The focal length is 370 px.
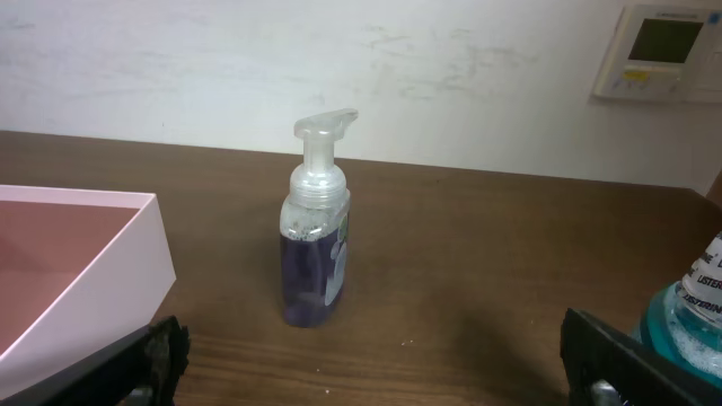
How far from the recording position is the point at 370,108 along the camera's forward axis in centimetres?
57.9

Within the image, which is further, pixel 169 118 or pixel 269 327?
pixel 169 118

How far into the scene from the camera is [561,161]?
1.994ft

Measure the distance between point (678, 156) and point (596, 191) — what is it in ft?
0.500

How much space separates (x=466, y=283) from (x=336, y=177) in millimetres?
189

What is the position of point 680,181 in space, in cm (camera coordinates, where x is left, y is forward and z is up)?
(-54.8, 61.4, 3.6)

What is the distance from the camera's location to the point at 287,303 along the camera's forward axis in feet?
0.988

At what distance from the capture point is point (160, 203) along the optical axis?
1.507 feet

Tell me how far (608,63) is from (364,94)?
35.4 cm

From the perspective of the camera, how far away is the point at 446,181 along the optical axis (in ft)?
1.880

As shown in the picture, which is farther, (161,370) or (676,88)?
(676,88)

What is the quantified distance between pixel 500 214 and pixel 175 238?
0.406 m

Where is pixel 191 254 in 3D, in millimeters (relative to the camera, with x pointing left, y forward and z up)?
(173, 379, -54)

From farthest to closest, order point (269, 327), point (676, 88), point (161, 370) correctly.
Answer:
point (676, 88)
point (269, 327)
point (161, 370)

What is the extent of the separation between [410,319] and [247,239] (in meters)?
0.200

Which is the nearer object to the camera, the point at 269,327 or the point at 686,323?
the point at 686,323

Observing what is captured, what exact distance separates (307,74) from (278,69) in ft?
0.148

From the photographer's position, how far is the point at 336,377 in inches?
10.62

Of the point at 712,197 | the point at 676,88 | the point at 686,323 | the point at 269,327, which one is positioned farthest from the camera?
the point at 712,197

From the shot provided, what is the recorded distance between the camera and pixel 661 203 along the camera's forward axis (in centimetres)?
56.0

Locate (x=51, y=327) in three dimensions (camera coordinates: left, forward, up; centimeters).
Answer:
(16.0, 18.9, -6.6)

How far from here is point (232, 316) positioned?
1.026 feet

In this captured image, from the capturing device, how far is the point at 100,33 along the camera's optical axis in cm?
53.8
